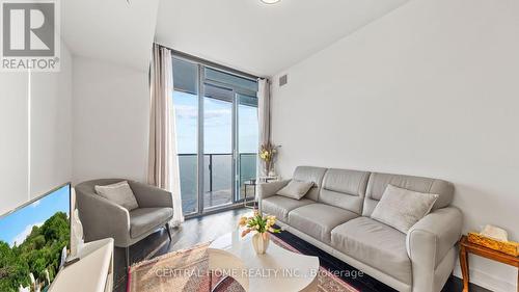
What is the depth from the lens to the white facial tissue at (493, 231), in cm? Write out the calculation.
Edge pixels: (479, 231), (508, 238)
True size across the view ≈ 24.3 cm
Size in pixels = sqrt((508 - 479)^2 + (238 - 231)^2) = 30 px
Focal length ≈ 200 px
Depth = focal length * true size / size in pixels = 200 * 24.3 / 30 = 162.0 cm
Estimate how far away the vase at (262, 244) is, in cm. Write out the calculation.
Edge pixels: (261, 232), (261, 254)
True size across the view ≈ 17.7 cm
Size in pixels = 254 - 232 = 22 px
Depth = focal length * true size / size in pixels = 200 * 17.7 / 22 = 160.9 cm
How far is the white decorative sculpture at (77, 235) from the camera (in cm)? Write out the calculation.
Edge pixels: (77, 209), (76, 257)
True size across the view ≈ 33.9 cm
Size in pixels = sqrt((77 - 76)^2 + (257 - 209)^2) = 48 px
Depth = focal length * true size / size in pixels = 200 * 33.9 / 48 = 141.2 cm
